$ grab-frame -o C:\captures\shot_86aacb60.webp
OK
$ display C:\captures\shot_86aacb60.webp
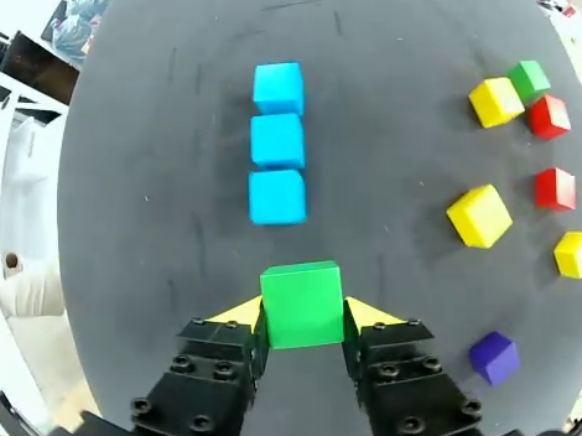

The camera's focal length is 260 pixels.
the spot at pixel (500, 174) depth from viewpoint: 6.3in
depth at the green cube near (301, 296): 3.8in
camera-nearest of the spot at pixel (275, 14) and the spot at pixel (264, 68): the spot at pixel (264, 68)
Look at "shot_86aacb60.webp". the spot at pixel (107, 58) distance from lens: 8.8in
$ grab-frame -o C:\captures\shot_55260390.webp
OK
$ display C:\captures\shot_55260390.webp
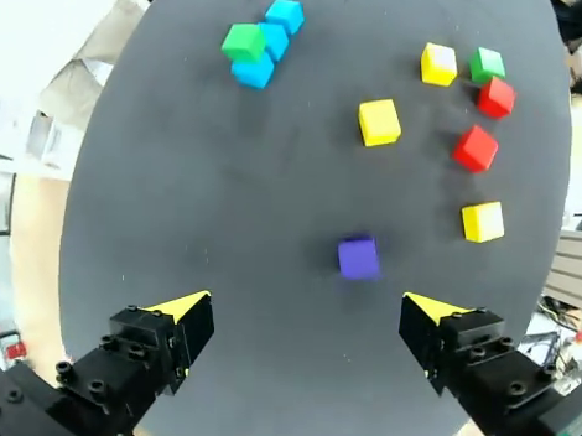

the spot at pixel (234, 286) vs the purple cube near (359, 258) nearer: the purple cube near (359, 258)
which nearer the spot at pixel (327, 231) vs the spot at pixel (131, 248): the spot at pixel (327, 231)
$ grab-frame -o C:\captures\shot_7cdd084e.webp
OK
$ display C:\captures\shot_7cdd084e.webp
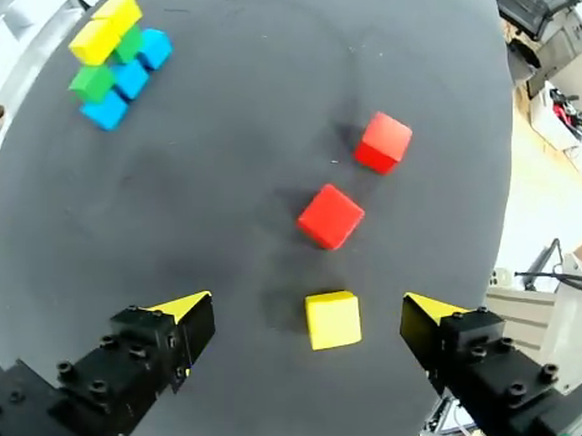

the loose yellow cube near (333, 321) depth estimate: 5.8in
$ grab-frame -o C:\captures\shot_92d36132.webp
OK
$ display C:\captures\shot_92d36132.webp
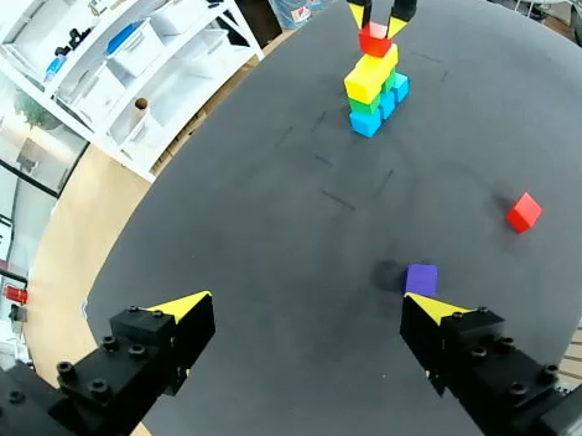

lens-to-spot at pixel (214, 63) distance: 54.0in
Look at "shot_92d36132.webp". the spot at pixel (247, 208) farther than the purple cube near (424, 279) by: 5.1in
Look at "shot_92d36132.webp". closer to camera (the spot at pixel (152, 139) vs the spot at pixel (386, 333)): the spot at pixel (386, 333)
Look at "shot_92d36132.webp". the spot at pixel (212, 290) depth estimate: 12.9in
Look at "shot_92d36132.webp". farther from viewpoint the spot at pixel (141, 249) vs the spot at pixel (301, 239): the spot at pixel (141, 249)
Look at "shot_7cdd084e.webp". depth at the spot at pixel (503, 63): 8.4in
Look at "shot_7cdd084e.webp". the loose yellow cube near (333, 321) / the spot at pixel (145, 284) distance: 5.8in
